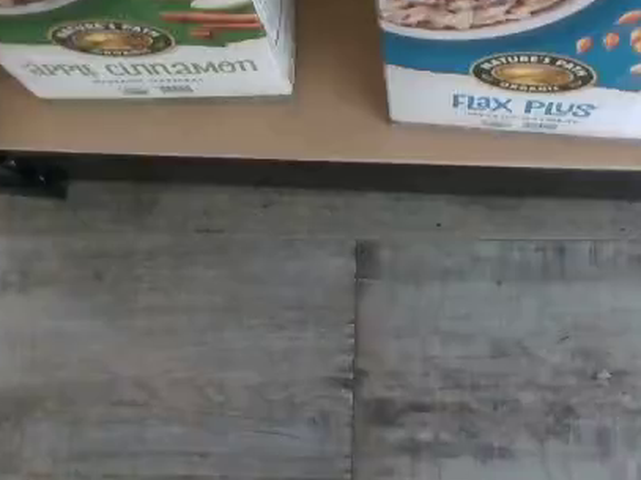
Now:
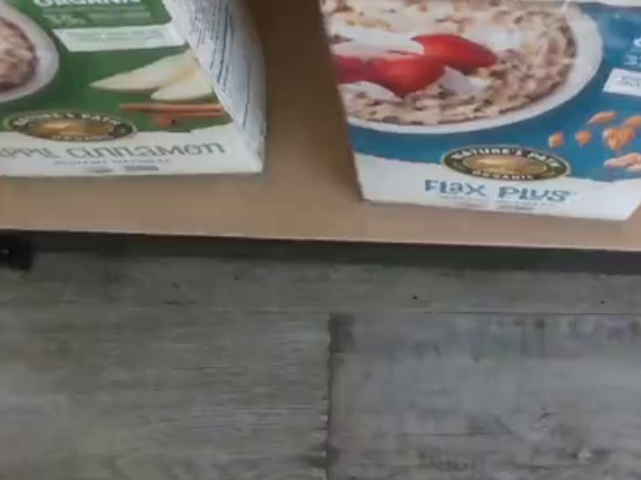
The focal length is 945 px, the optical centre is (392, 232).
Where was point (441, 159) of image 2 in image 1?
[471, 70]
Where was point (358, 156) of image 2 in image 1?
[389, 69]
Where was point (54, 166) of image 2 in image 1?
[92, 85]
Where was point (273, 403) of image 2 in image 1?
[301, 327]
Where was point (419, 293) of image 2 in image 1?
[443, 221]
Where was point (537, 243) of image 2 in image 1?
[561, 164]
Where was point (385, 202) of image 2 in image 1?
[412, 123]
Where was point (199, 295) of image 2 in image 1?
[228, 223]
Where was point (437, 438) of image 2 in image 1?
[460, 360]
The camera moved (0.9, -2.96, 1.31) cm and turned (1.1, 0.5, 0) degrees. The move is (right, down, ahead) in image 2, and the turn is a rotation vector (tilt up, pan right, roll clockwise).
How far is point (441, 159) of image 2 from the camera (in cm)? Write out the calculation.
Same point in image 1: (471, 70)
Lens distortion: small
With the camera's turn undone = (471, 70) rotated by (-1.1, -0.5, 0) degrees = (462, 89)
Disparity in y = 89 - 159 = -70 px
Pixels from centre = 89 - 232 = -143 px
Depth = (focal length · move down - pixels from centre · move ahead) / disparity = (945 · (-2.96) - (-143) · 1.31) / (-70) = (-2797.2 - (-187.33)) / (-70) = -2609.87 / (-70) = 37.3 cm
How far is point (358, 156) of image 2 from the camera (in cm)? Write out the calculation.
Same point in image 1: (389, 69)
Lens distortion: small
With the camera's turn undone = (389, 69) rotated by (-1.1, -0.5, 0) degrees = (381, 88)
Disparity in y = 88 - 156 = -68 px
Pixels from centre = 88 - 232 = -144 px
Depth = (focal length · move down - pixels from centre · move ahead) / disparity = (945 · (-2.96) - (-144) · 1.31) / (-68) = (-2797.2 - (-188.64)) / (-68) = -2608.56 / (-68) = 38.4 cm
